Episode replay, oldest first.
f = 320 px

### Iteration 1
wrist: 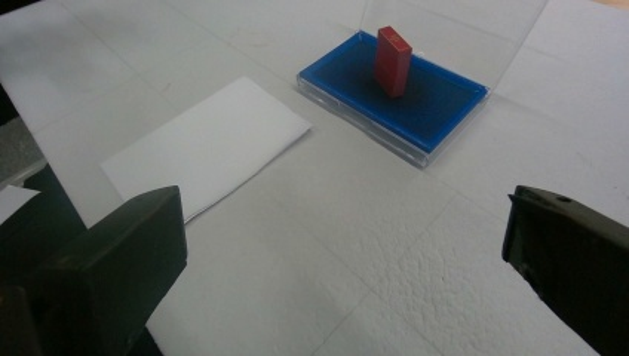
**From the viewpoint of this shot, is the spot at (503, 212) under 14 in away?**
Yes.

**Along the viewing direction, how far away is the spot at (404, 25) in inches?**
13.3 in.

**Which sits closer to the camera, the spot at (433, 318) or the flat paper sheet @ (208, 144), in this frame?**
The spot at (433, 318).


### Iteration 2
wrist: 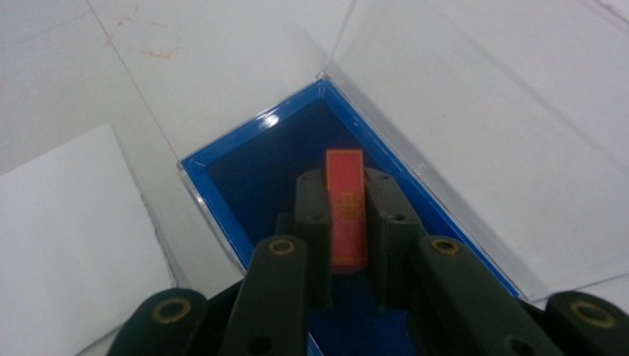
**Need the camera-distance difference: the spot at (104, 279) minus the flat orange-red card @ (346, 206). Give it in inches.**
2.0 in.

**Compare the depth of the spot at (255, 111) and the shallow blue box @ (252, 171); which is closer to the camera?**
The shallow blue box @ (252, 171).

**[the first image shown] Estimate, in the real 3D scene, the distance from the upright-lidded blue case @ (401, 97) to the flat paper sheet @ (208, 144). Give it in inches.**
6.3 in.


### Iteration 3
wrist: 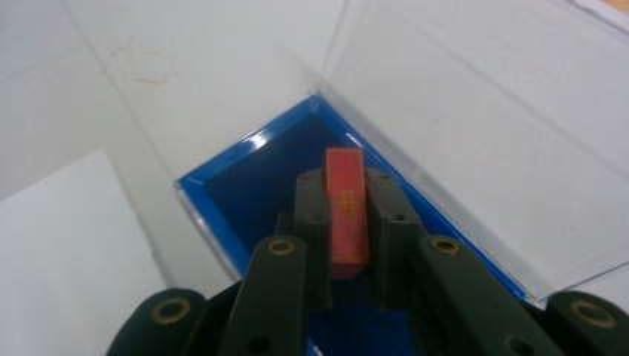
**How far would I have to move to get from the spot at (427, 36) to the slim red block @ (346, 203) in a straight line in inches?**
6.6 in.


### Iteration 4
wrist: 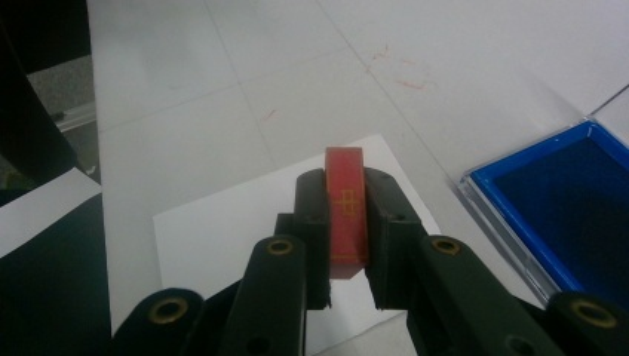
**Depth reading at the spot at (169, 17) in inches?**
11.5 in.

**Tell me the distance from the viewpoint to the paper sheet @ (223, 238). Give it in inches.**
7.1 in.

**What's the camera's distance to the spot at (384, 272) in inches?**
3.0 in.

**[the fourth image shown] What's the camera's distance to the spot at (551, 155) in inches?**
6.9 in.

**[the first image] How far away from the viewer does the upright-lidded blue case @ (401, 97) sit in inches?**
10.2 in.

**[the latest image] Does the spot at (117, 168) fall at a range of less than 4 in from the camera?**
No.

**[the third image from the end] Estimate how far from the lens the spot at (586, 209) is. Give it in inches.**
6.1 in.

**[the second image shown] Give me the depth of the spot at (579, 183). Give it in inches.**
6.2 in.

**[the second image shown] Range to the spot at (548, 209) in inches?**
6.1 in.

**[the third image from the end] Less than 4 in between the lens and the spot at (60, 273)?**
No.

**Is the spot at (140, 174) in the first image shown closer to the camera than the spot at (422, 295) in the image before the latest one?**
No.

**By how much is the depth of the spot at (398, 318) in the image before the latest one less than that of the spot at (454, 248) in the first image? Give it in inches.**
3.1 in.

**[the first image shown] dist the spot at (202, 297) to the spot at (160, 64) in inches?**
9.9 in.

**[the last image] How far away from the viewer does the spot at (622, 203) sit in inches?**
6.3 in.

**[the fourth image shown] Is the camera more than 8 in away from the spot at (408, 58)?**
Yes.

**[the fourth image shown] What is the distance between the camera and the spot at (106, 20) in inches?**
11.6 in.

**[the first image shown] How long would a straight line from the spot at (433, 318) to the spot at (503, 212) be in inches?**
3.4 in.

